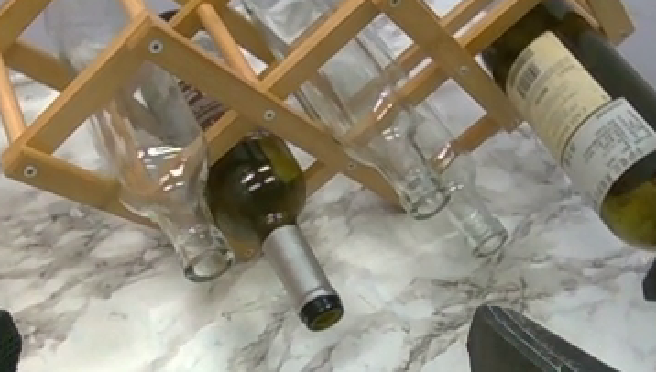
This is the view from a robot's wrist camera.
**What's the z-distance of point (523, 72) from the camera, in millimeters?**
The camera is 558 mm from point (523, 72).

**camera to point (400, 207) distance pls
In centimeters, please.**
It's 68.7 cm away.

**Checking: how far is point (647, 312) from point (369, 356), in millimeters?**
roughly 241 mm

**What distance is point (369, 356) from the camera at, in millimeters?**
The camera is 583 mm from point (369, 356).

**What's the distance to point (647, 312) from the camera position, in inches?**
25.8 in or so.

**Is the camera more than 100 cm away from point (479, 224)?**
No

